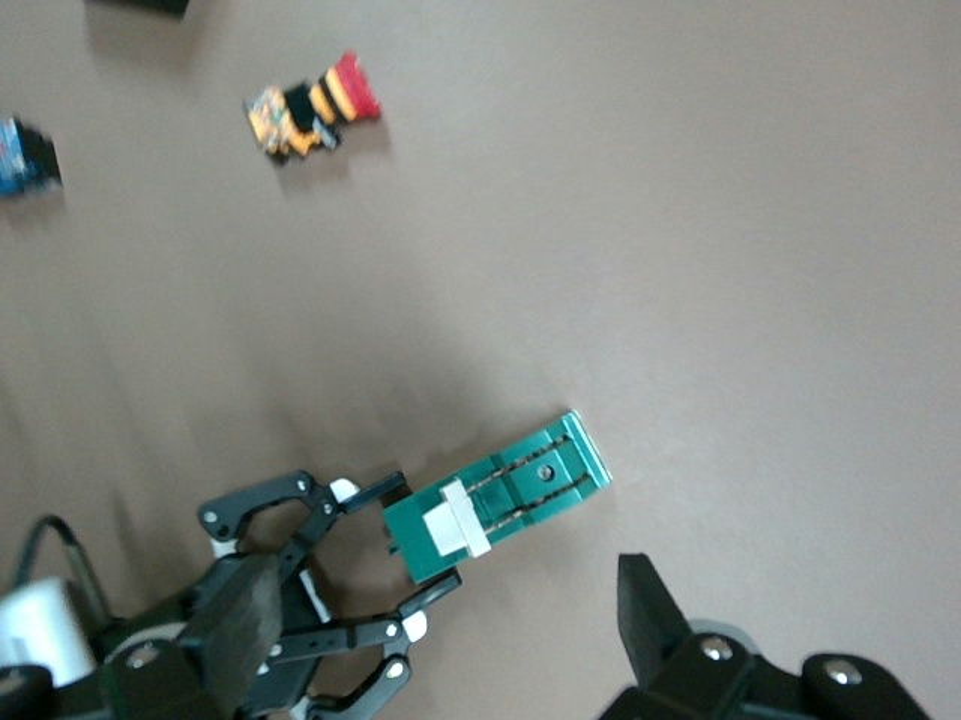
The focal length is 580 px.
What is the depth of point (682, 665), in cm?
10.1
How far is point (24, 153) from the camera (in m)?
0.355
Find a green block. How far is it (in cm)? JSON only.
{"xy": [542, 476], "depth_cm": 29.7}
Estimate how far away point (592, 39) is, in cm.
36.3
